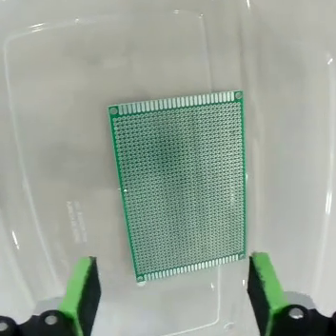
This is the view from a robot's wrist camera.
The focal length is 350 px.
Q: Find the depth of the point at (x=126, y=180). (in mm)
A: roughly 200 mm
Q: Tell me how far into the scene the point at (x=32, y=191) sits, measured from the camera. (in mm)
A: roughly 191 mm
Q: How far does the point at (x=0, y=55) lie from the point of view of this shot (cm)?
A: roughly 16.1 cm
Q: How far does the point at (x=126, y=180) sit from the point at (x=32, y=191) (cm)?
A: roughly 5.7 cm
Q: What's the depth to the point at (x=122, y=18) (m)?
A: roughly 0.169 m
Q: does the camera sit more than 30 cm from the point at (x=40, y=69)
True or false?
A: false
